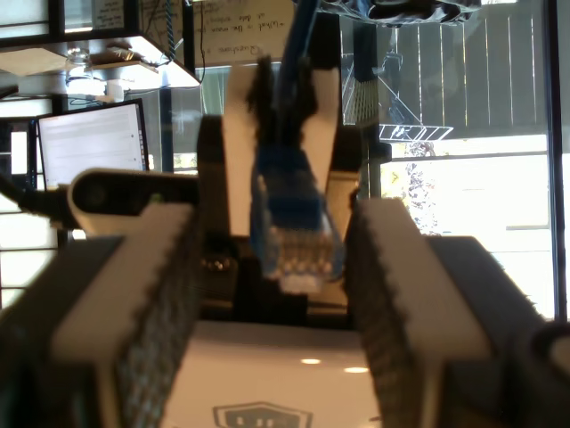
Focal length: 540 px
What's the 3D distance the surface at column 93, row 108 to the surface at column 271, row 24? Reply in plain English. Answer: Around 0.81 m, point to point.
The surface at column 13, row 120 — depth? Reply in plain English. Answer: Somewhere near 2.22 m.
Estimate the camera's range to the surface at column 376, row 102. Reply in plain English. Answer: Roughly 2.70 m from the viewpoint.
